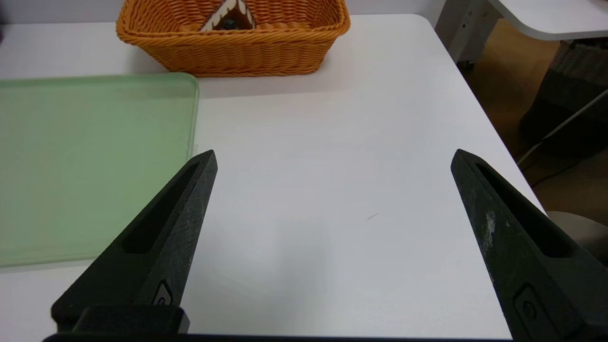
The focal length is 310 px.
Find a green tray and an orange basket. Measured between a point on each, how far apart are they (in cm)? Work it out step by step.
Green tray: at (98, 131), depth ≈ 38.6 cm
Orange basket: at (281, 49), depth ≈ 40.8 cm
Gap in the image plane ≈ 25.6 cm
Depth gap = 40.8 - 38.6 = 2.2 cm
Total distance = √(gap in the image plane² + depth gap²) = √(25.6² + 2.2²) = 25.7 cm
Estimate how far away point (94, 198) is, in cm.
33.3
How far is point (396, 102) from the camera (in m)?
0.440
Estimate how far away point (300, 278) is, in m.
0.295
